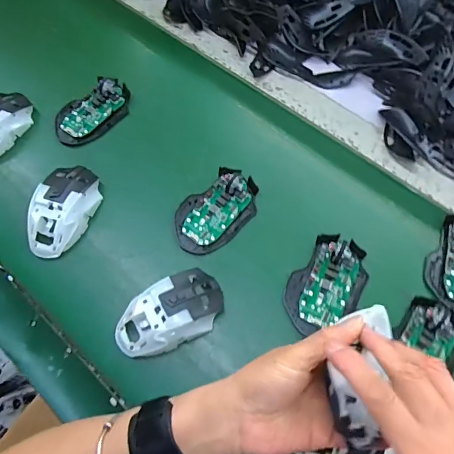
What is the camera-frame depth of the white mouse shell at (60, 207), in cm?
50.2
